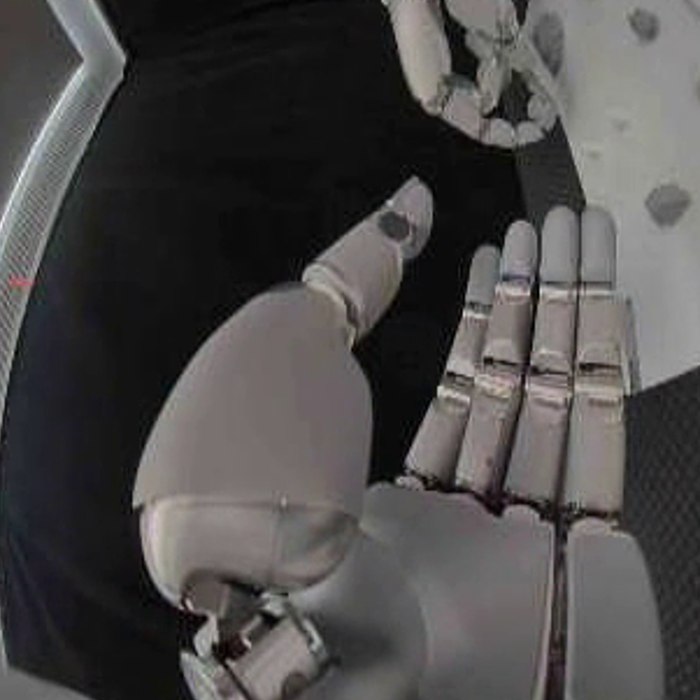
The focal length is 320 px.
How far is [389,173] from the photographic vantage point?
0.782 m

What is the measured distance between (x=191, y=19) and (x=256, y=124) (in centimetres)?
92.5

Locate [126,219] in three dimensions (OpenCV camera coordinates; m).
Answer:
(-0.842, -0.356, 0.971)

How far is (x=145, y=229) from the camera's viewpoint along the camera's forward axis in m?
0.934

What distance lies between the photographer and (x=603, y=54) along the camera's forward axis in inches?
5.84

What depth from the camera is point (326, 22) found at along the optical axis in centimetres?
103.4

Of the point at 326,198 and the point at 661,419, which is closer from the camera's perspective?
the point at 661,419

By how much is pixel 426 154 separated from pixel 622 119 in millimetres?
705

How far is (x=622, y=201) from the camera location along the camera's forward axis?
166 mm

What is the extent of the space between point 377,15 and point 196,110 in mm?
809

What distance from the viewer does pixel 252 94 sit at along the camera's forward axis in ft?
3.252

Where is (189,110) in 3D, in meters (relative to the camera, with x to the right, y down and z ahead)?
(-0.686, -0.758, 1.053)

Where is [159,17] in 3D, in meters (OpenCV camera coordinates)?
(-1.067, -1.336, 1.107)

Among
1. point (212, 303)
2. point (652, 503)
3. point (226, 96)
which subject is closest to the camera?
point (652, 503)

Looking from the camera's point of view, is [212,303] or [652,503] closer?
[652,503]

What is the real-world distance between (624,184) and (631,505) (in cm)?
19.3

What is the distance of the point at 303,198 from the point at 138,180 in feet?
2.503

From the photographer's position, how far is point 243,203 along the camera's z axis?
859 millimetres

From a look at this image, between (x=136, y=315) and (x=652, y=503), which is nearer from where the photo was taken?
(x=652, y=503)

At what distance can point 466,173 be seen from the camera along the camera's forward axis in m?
0.735

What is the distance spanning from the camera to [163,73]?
1.203 m

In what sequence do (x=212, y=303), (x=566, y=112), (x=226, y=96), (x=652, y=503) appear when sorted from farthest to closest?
(x=226, y=96) > (x=212, y=303) > (x=566, y=112) > (x=652, y=503)

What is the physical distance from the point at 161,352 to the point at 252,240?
14.12 inches
